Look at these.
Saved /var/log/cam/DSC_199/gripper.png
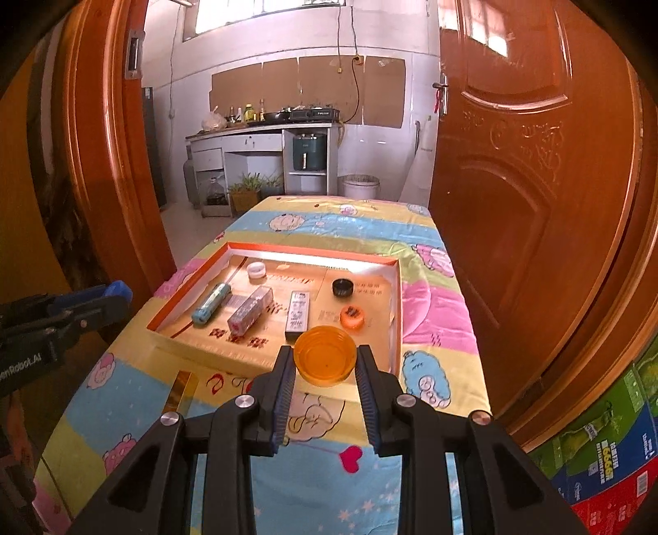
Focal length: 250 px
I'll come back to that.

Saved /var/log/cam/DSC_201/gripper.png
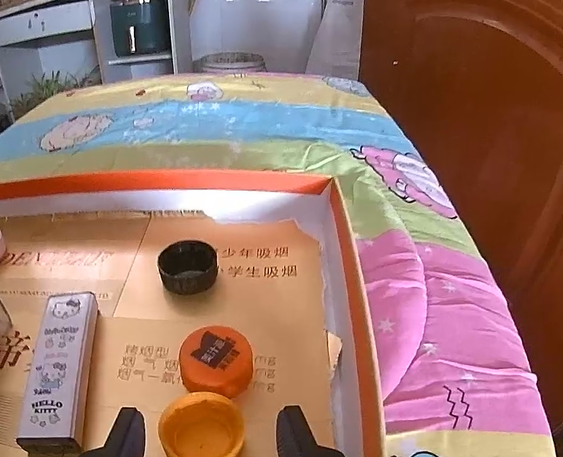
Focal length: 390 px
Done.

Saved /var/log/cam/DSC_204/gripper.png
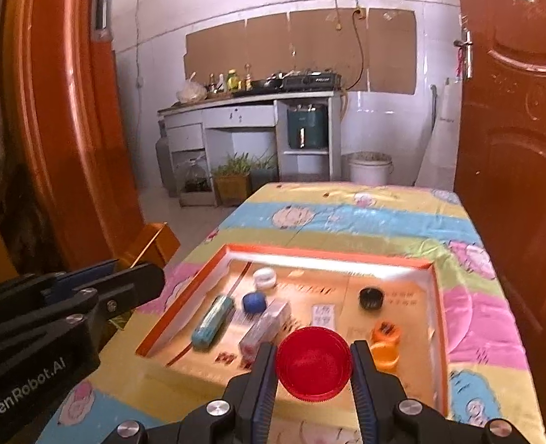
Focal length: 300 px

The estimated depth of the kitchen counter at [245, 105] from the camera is 177 centimetres.
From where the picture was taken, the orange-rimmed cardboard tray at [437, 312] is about 28 centimetres away.
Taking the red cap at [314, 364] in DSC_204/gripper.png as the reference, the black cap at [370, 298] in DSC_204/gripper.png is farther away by 22 centimetres.
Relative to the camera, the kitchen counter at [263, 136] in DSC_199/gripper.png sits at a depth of 152 centimetres.
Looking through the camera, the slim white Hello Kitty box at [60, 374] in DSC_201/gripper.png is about 12 centimetres away.
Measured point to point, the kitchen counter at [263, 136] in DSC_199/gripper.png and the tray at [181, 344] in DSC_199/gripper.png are 173 centimetres apart.
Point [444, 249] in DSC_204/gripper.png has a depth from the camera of 42 centimetres.
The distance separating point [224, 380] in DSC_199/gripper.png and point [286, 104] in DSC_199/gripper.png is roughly 228 centimetres.
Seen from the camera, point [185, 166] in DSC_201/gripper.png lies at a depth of 30 centimetres.
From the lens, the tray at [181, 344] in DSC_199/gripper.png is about 24 centimetres away.
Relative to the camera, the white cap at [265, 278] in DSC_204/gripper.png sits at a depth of 39 centimetres.
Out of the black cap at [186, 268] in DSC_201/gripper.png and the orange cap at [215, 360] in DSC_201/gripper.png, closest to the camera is the orange cap.
